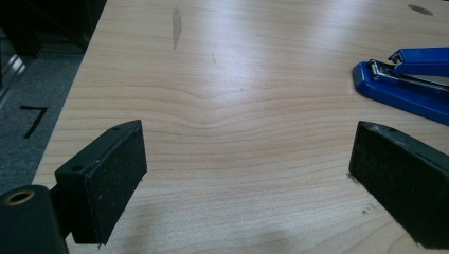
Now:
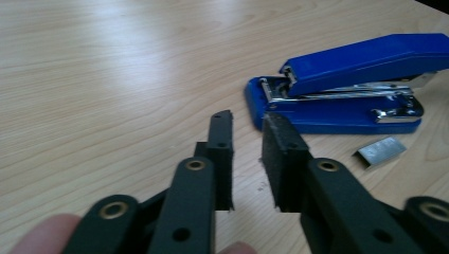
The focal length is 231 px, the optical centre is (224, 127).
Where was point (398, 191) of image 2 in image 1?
out of view
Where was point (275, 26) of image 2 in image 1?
out of view
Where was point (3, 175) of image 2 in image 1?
[347, 98]
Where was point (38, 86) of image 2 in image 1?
[336, 58]
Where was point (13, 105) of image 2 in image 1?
[329, 65]
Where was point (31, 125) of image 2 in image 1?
[345, 78]
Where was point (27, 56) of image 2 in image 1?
[319, 40]
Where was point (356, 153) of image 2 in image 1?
out of view
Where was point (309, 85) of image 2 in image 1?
moved
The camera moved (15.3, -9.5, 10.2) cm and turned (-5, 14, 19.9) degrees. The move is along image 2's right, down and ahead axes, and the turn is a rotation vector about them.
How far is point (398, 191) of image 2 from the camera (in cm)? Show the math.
In image 1: out of view, so can't triangulate
Depth ~ 14.1 cm
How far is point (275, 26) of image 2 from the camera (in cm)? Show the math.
In image 1: out of view, so can't triangulate
Depth ~ 26.2 cm
